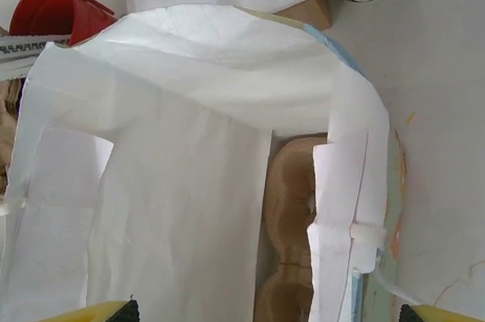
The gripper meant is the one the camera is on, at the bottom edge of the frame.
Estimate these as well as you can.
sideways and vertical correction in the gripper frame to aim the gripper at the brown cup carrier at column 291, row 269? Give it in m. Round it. Right: 0.02 m / down: 0.15 m
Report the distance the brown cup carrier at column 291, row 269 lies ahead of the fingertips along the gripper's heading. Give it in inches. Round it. 8 in
